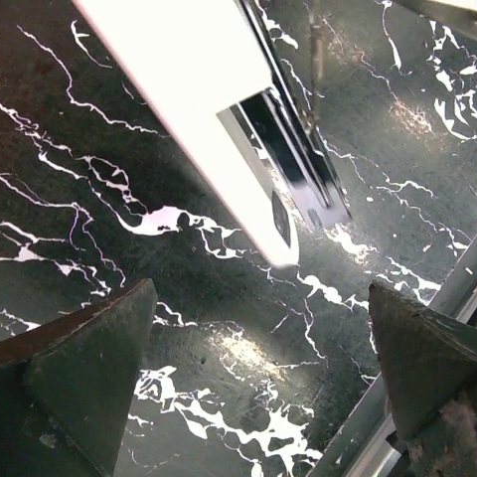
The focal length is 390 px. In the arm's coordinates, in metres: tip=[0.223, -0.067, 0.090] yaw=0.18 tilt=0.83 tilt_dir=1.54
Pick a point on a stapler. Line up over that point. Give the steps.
Stapler: at (202, 64)
Going straight down, the gripper lands at: (229, 266)
Error right in the image ≈ -0.027 m
Error up in the image ≈ 0.062 m
Image right, in the arm's axes = (cos(yaw), sin(yaw)) = (cos(0.18), sin(0.18)) = (0.984, 0.179)
Image up, in the arm's axes = (-sin(yaw), cos(yaw)) = (-0.179, 0.984)
Move = error right · image right + error up · image up = -0.027 · (0.984, 0.179) + 0.062 · (-0.179, 0.984) = (-0.038, 0.056) m
Goal = tip + move = (0.223, -0.067) + (-0.038, 0.056) = (0.185, -0.011) m
Distance to move = √((-0.038)² + 0.056²) = 0.068 m
Already lined up (within 0.02 m)? 0.068 ≥ 0.02, so no
